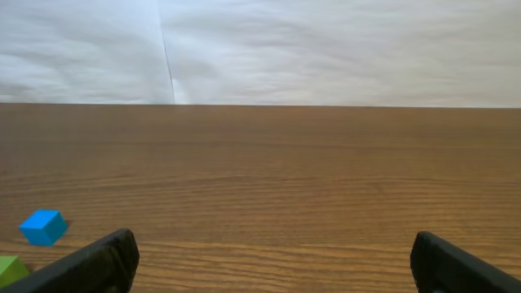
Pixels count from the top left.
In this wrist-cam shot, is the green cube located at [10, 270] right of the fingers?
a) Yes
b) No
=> b) No
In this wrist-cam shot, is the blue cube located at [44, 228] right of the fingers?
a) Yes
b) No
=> b) No
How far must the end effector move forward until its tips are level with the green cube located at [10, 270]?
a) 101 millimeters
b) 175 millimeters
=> a) 101 millimeters
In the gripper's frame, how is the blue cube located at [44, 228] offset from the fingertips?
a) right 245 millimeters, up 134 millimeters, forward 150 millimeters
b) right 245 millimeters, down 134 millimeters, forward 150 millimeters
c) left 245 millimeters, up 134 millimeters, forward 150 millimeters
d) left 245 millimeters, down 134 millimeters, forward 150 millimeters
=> d) left 245 millimeters, down 134 millimeters, forward 150 millimeters
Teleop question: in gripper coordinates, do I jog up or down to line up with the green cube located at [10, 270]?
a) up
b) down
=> b) down
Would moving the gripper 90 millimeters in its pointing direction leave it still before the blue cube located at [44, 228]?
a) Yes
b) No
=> a) Yes
